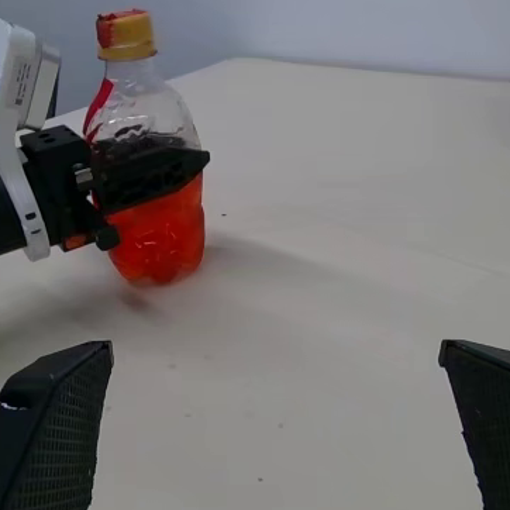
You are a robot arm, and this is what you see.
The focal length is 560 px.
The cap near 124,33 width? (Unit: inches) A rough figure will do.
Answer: 1 in
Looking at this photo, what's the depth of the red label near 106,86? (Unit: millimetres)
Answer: 306 mm
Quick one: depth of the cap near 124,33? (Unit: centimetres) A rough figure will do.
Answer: 28 cm
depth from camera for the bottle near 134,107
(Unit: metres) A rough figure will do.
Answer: 0.30 m
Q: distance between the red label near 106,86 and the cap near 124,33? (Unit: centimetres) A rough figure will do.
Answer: 3 cm
